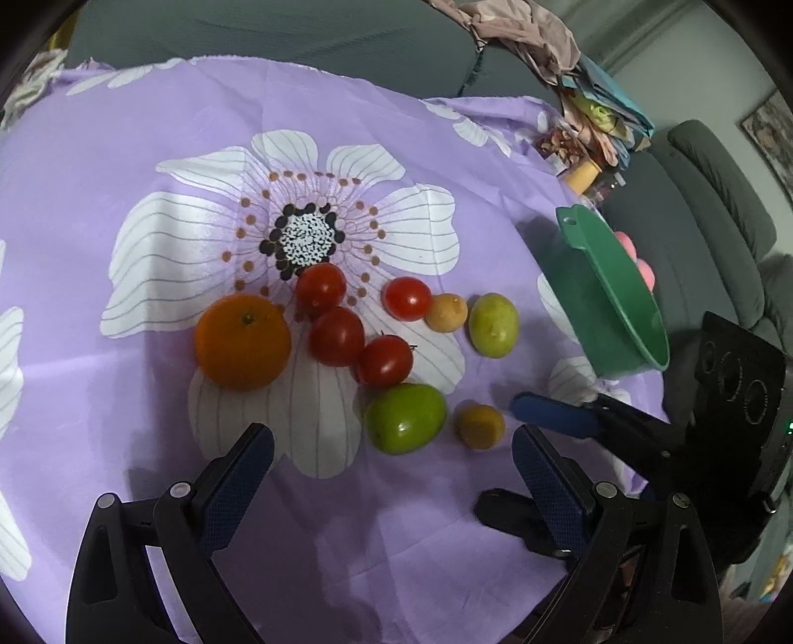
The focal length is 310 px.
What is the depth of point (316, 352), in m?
0.141
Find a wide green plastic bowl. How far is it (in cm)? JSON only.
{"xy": [604, 296], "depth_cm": 20.6}
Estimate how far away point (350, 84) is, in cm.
31.4
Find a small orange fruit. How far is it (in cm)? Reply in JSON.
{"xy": [243, 338], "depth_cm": 10.6}
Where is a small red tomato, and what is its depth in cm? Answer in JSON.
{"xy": [406, 296], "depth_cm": 17.4}
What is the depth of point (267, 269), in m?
0.152
